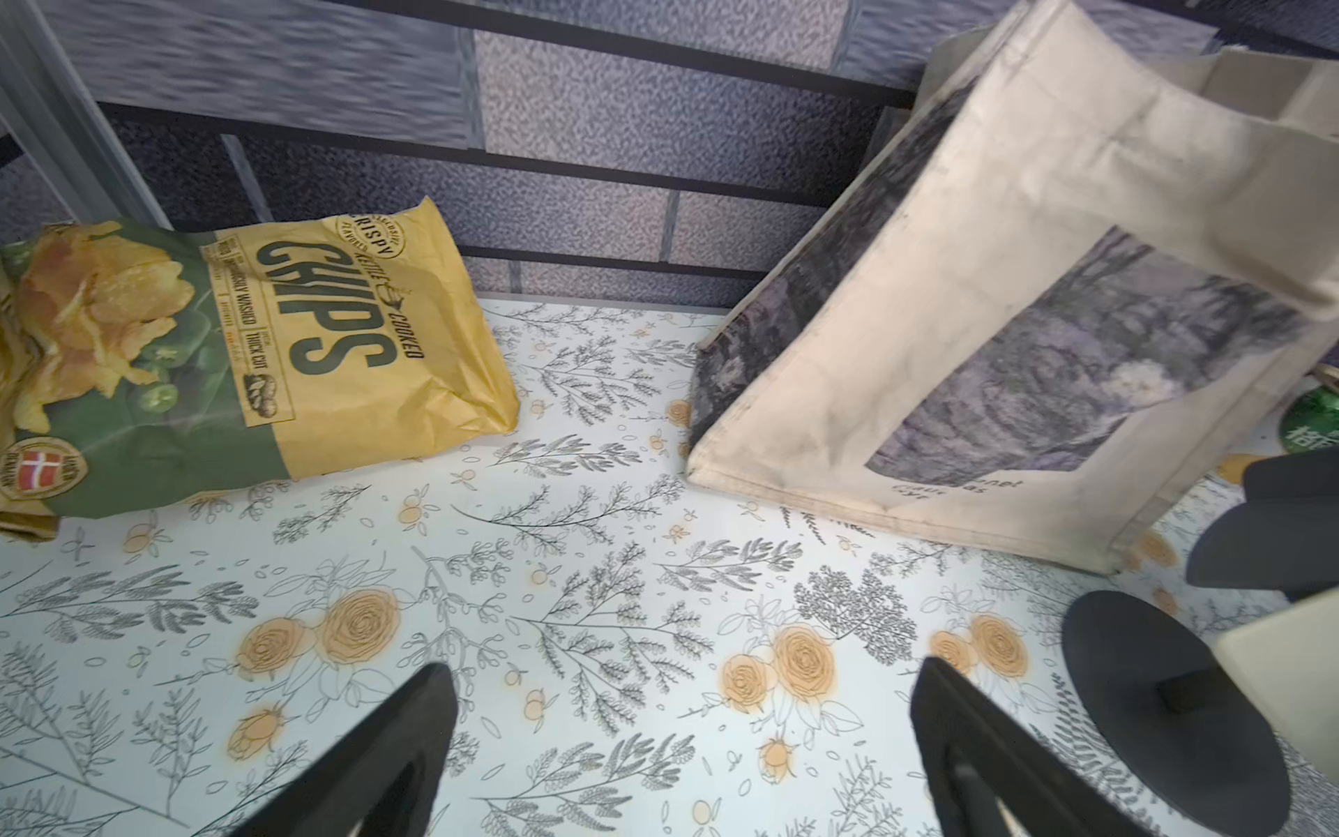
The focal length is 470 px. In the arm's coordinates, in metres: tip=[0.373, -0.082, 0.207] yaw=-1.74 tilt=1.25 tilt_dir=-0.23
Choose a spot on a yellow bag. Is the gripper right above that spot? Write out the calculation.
Yellow bag: pixel (230, 358)
Going straight down, the gripper lands at: (609, 811)
Gap right in the picture ≈ -0.232 m
Gap up in the picture ≈ 0.169 m
Picture right, in the arm's axes = (cos(yaw), sin(yaw)) = (cos(-1.74), sin(-1.74)) = (-0.168, -0.986)
Picture up, in the arm's axes = (-sin(yaw), cos(yaw)) = (0.986, -0.168)
Move = gap right * picture right + gap up * picture up = -0.232 * (-0.168, -0.986) + 0.169 * (0.986, -0.168) = (0.206, 0.200) m
Target = tip + move = (0.373, -0.082) + (0.206, 0.200) = (0.579, 0.118) m
Length of the move = sqrt(0.206^2 + 0.200^2) = 0.287 m
Lined up (within 0.02 m)? 0.287 >= 0.02, so no
